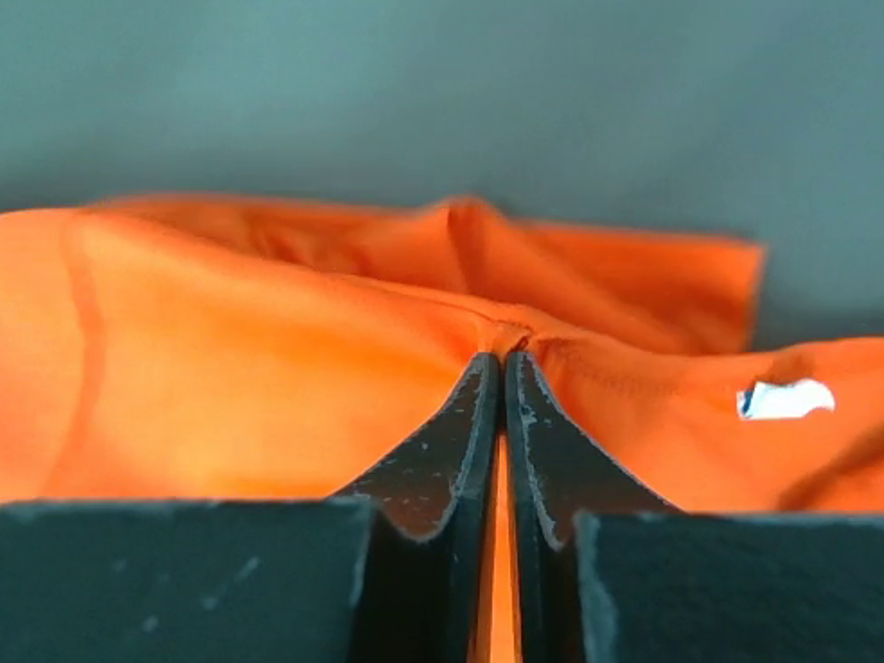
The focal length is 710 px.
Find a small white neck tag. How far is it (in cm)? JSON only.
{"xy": [762, 401], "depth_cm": 21.5}
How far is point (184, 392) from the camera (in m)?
0.221
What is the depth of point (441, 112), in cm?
22.5
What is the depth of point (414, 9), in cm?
22.0
